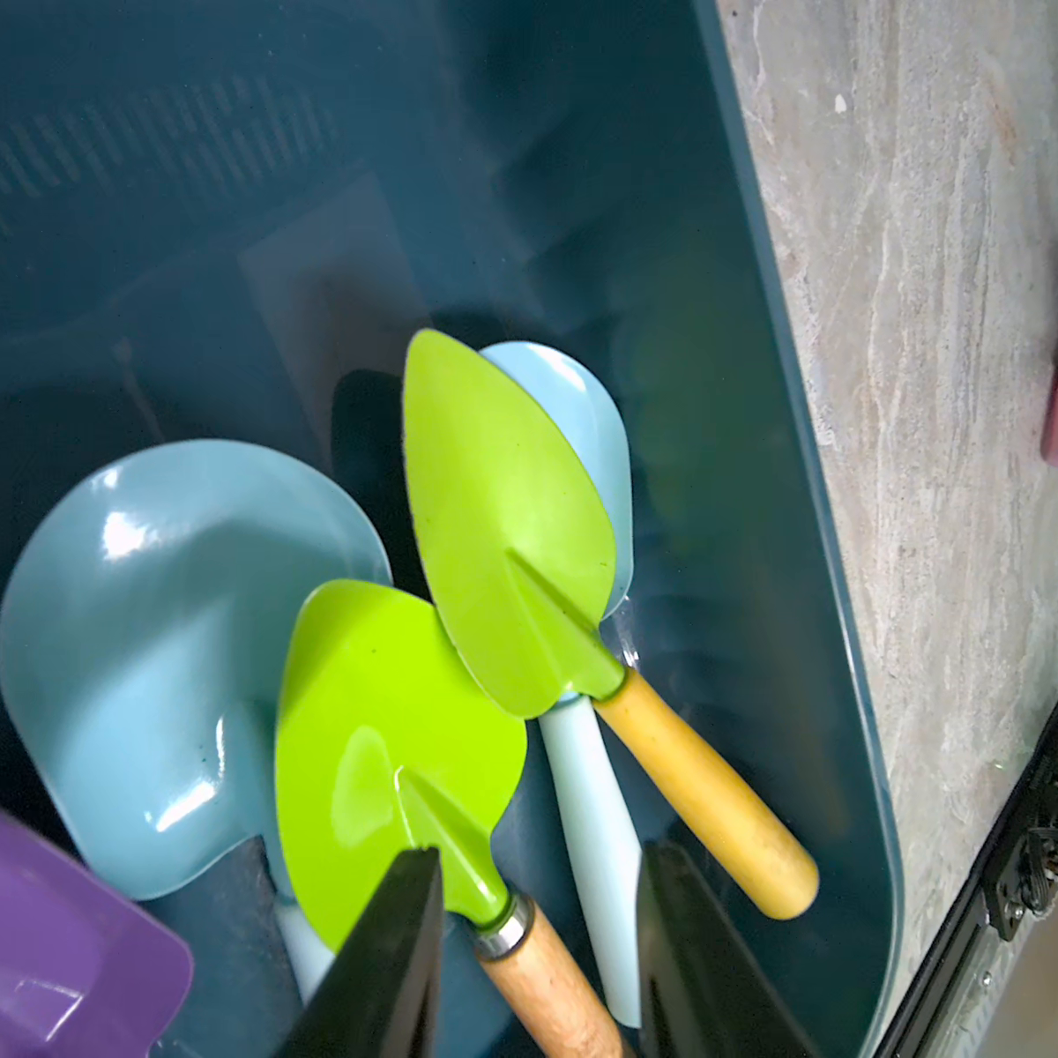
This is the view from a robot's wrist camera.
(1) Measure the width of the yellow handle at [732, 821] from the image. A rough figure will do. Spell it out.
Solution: two centimetres
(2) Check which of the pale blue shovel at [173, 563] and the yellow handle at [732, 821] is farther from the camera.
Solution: the yellow handle
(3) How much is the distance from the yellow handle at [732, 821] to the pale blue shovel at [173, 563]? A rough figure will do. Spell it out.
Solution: seventeen centimetres
